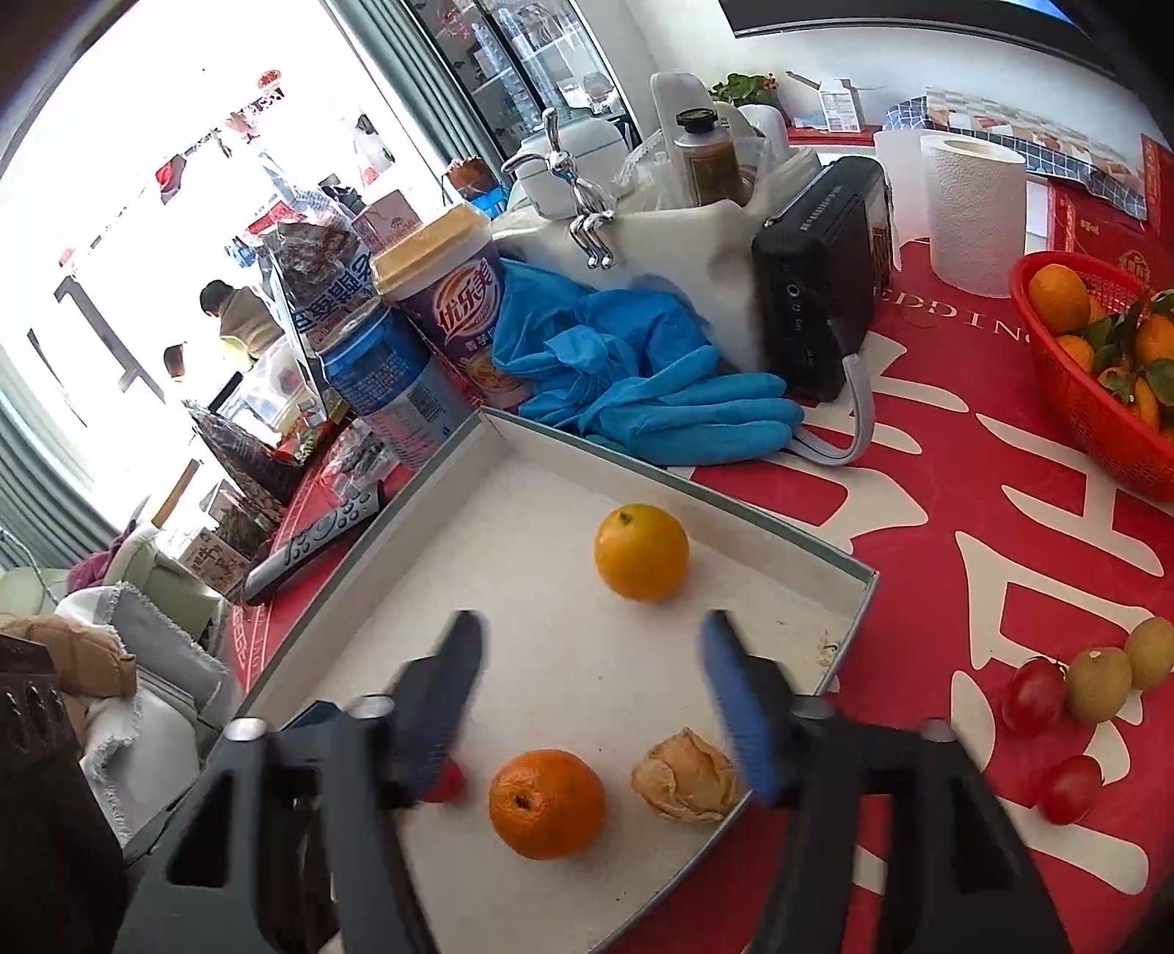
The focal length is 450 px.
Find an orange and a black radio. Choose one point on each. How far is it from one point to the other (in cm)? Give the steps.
Orange: pixel (640, 552), depth ~ 14.9 cm
Black radio: pixel (822, 279), depth ~ 14.5 cm
Difference across the image ~ 12.8 cm
Depth difference = 14.9 - 14.5 = 0.4 cm
Distance = sqrt(difference across the image**2 + depth difference**2) = sqrt(12.8**2 + 0.4**2) = 12.8 cm
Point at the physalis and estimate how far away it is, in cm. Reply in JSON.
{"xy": [687, 775], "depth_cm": 10.6}
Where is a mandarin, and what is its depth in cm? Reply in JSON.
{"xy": [547, 804], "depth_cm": 10.8}
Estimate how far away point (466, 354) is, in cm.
26.6
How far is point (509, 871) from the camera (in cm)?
12.2
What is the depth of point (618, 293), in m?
0.21
